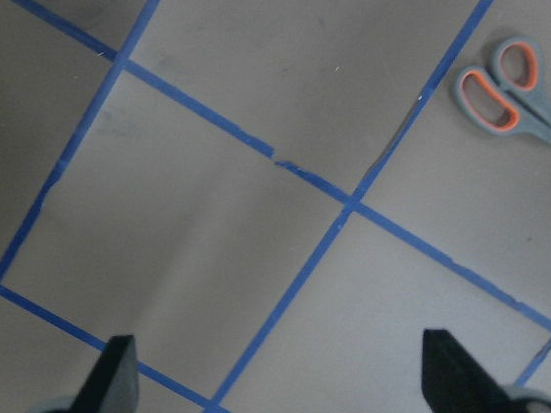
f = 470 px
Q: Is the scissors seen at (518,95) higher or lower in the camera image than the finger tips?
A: higher
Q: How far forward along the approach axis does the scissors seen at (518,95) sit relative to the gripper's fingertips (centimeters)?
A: around 24.8 centimeters
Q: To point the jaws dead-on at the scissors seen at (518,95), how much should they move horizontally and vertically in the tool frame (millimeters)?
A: right by 220 millimeters, then up by 98 millimeters
